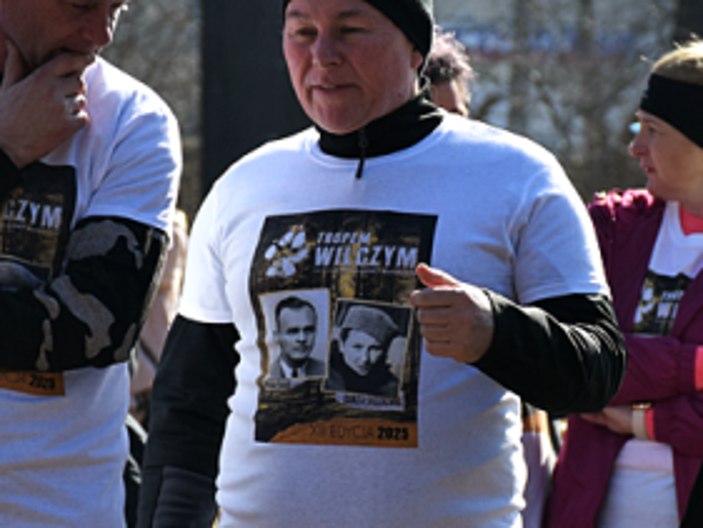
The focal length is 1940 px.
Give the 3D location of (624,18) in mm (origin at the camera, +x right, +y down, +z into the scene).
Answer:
(3750, -3362, 26958)

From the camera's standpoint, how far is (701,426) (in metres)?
4.14

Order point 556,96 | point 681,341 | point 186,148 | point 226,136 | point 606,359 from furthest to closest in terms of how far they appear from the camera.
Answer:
1. point 556,96
2. point 186,148
3. point 226,136
4. point 681,341
5. point 606,359

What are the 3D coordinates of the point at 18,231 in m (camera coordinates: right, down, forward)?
(-0.51, -0.05, 3.00)

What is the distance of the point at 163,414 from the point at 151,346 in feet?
11.3

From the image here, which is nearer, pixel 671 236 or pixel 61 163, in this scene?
pixel 61 163

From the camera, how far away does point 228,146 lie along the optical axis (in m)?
13.6

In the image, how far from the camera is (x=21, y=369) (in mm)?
2889

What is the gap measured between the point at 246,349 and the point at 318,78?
0.44 metres

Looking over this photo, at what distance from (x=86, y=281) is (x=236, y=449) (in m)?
0.36

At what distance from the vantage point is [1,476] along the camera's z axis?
2.93 meters

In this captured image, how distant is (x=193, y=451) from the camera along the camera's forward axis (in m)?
3.22

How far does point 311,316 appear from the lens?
2970mm

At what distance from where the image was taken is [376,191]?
3.01 m

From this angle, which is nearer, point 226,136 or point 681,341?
point 681,341

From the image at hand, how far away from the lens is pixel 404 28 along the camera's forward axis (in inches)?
121

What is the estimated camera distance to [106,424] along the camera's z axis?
10.1ft

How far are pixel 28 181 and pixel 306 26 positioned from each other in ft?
1.62

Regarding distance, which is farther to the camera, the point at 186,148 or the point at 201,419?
the point at 186,148

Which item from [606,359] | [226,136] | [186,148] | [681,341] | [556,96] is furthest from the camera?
[556,96]

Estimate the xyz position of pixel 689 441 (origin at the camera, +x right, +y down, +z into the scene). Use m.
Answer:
(0.72, 0.38, 4.15)

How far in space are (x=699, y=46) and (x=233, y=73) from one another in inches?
377

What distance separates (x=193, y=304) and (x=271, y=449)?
0.36 metres
